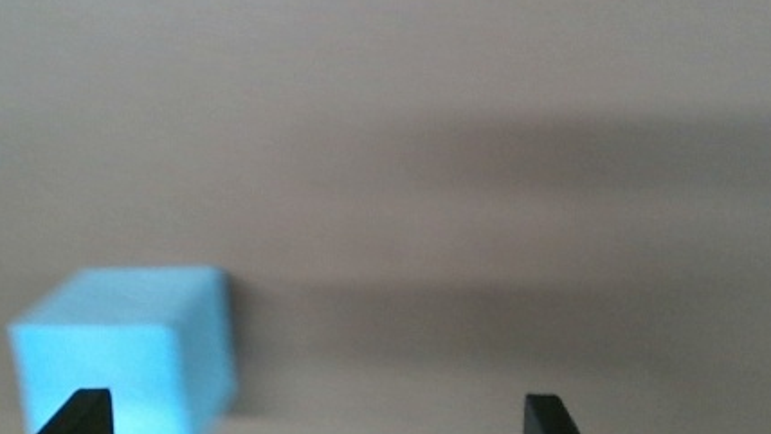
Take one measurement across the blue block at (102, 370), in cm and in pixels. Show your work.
Physical span ≈ 9.1 cm
Edges: (17, 370), (235, 370)
Apparent span = 235 − 17 = 218 px
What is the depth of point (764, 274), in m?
0.288
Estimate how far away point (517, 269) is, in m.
0.296
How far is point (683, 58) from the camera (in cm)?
27.3
